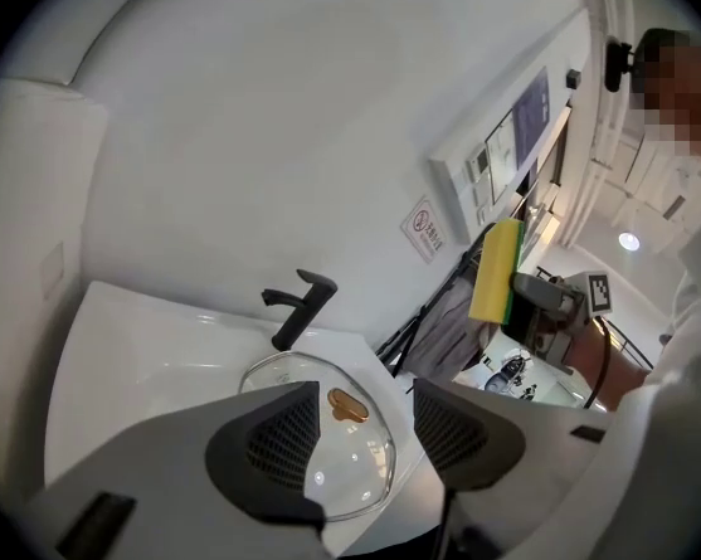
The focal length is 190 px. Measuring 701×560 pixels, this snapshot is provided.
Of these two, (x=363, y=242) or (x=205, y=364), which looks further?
(x=363, y=242)

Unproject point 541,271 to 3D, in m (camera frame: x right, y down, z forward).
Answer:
(4.696, -0.257, 3.394)

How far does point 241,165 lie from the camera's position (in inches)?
9.77

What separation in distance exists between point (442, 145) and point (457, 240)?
389mm

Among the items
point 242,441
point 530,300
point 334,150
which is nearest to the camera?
point 242,441

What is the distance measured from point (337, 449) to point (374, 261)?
439mm

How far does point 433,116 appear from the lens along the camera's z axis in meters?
0.344

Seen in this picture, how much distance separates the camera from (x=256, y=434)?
46 mm

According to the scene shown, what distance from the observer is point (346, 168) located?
33.9 centimetres

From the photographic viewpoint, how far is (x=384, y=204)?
434 mm

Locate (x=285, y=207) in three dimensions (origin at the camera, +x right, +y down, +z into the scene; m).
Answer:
(-0.118, -0.131, 0.324)

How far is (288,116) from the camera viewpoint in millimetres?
238

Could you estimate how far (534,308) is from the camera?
18.0 cm

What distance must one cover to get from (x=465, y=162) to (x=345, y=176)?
0.342 m

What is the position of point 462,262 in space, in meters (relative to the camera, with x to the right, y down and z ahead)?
(0.479, -0.079, 0.734)

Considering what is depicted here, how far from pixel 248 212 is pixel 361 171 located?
0.229 m

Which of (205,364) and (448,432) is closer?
(448,432)

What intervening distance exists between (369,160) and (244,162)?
0.233 metres

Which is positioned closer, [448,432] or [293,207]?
[448,432]

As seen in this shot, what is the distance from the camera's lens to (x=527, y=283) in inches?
6.99

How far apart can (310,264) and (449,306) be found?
80.9 centimetres

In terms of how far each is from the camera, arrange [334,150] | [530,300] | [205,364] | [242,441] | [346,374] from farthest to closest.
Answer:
1. [346,374]
2. [334,150]
3. [205,364]
4. [530,300]
5. [242,441]

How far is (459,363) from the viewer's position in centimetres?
84.6
